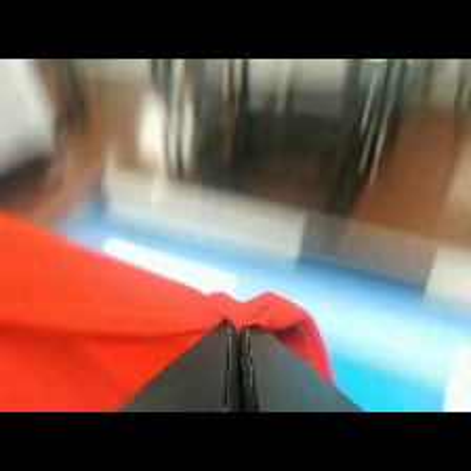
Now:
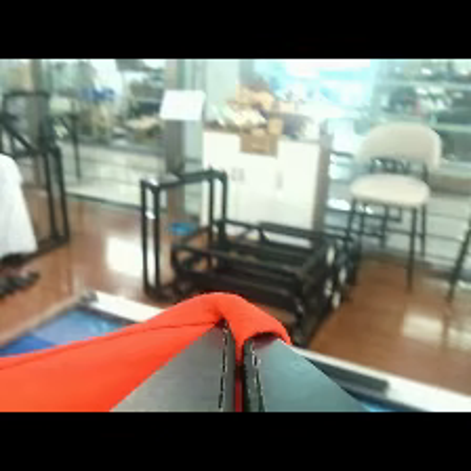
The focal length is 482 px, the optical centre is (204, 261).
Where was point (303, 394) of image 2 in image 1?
on the gripper
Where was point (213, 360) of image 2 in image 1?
on the gripper
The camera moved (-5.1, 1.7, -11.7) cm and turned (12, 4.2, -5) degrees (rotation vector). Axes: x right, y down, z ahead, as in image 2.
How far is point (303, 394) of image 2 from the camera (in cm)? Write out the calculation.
Match in image 1: it moves with the camera, so can't triangulate
Depth by eye ~ 10.6 cm
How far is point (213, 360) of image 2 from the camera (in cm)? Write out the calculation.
Match in image 1: it moves with the camera, so can't triangulate
Depth by eye ~ 12.7 cm
